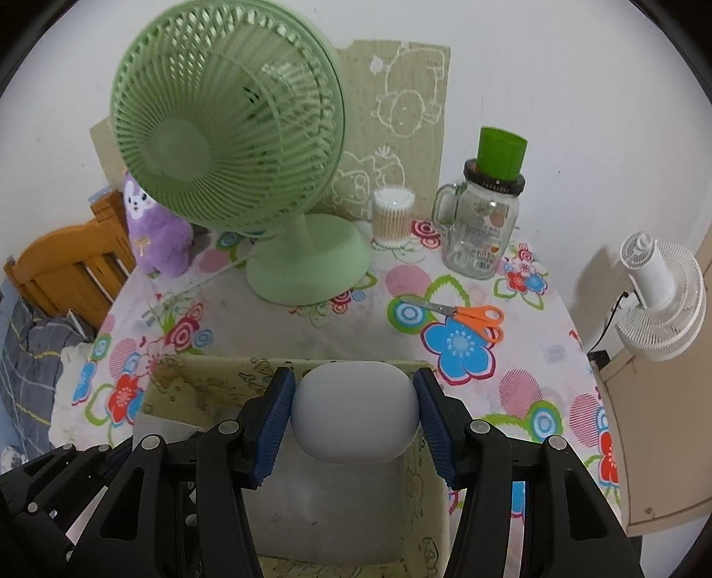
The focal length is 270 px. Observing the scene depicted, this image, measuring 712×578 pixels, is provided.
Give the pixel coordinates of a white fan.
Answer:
(659, 289)

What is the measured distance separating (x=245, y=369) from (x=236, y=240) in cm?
31.4

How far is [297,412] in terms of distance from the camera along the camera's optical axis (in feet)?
0.341

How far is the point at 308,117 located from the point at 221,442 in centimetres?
16.6

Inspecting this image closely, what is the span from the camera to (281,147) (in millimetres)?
143

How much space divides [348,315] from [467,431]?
238mm

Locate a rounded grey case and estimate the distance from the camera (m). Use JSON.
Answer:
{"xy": [356, 414], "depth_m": 0.101}

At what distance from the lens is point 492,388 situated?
0.777 ft

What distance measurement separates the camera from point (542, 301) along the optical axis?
0.302 metres

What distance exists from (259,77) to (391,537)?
1.042ft

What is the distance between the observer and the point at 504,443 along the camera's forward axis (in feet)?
0.211

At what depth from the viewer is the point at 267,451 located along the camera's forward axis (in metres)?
0.074

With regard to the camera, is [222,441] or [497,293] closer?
[222,441]

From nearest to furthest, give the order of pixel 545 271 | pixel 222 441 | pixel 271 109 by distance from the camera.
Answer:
pixel 222 441 → pixel 271 109 → pixel 545 271

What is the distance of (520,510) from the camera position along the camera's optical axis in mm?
155

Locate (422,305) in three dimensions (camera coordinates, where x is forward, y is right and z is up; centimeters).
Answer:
(30.8, 7.9, -0.1)

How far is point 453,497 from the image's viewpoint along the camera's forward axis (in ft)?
0.575

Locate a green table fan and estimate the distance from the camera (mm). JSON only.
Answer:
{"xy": [232, 147], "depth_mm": 137}

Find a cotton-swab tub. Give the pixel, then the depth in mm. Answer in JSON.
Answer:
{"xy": [392, 218], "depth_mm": 341}

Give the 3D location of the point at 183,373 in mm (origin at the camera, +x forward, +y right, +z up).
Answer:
(171, -127, -51)

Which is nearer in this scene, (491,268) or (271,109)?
(271,109)
